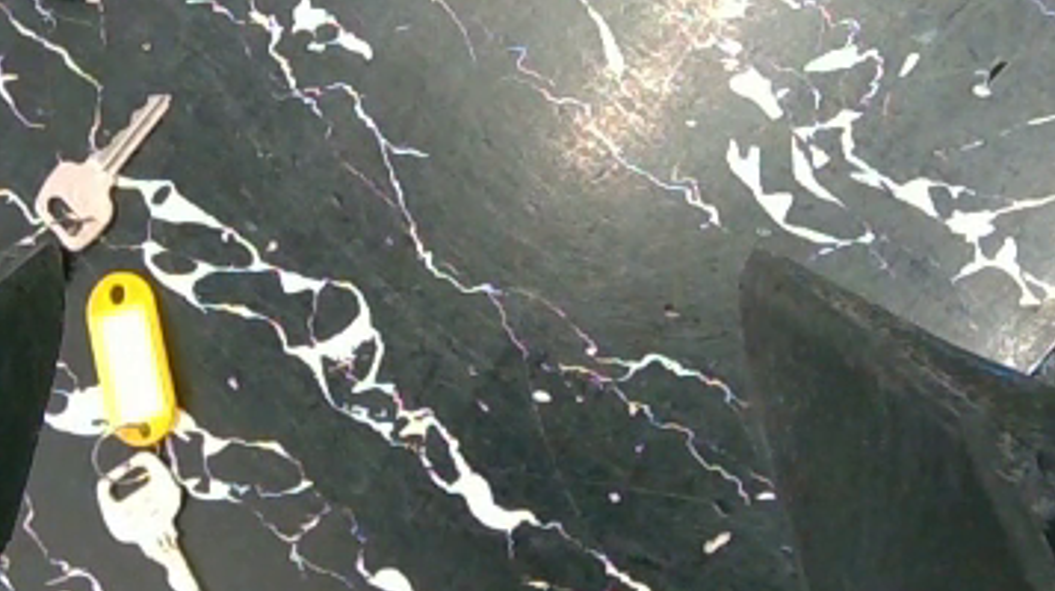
Input: Were the photo printed and hung upside down on a wall, which of the loose silver key at column 104, row 169 or the yellow key tag at column 128, row 353 would be seen nearer the ceiling?
Output: the yellow key tag
Input: If you pan a magnifier downward starting at the photo's top edge, which of the yellow key tag at column 128, row 353 or the loose silver key at column 104, row 169 does it pass over first?
Output: the loose silver key
